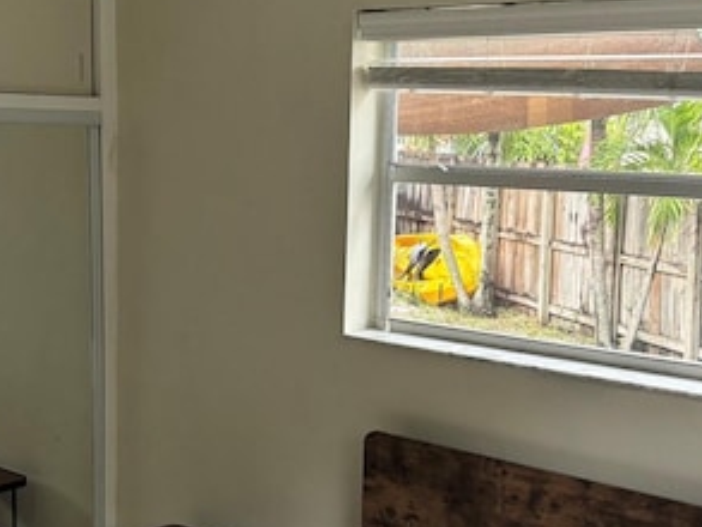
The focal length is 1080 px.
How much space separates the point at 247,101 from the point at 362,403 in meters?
1.00

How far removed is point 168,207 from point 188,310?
349 millimetres

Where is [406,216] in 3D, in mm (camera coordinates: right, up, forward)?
(164, 138, 3232)

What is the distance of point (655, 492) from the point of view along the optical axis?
2.63 metres

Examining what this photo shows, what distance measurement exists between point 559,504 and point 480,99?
113cm

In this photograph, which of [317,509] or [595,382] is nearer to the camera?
[595,382]

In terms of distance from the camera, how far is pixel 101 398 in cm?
384

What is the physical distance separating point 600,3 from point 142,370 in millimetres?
2002

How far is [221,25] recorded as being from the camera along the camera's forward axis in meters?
3.41

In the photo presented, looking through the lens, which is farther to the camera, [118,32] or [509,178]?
[118,32]

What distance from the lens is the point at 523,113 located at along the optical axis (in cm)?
297

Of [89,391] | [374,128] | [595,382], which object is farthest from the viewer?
[89,391]

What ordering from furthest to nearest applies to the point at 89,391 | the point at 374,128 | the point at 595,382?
the point at 89,391 → the point at 374,128 → the point at 595,382

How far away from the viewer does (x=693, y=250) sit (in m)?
2.72

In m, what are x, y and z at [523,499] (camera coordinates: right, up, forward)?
(0.44, -0.61, 2.76)

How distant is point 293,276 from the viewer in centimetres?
330

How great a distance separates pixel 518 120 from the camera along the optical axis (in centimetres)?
298

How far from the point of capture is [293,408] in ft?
11.0

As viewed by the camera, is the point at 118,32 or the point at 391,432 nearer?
the point at 391,432

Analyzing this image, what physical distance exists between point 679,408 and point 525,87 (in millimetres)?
926

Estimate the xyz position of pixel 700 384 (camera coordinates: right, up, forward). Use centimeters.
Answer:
(87, -30, 268)

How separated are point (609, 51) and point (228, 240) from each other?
1329 mm

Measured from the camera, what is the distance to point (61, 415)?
377cm
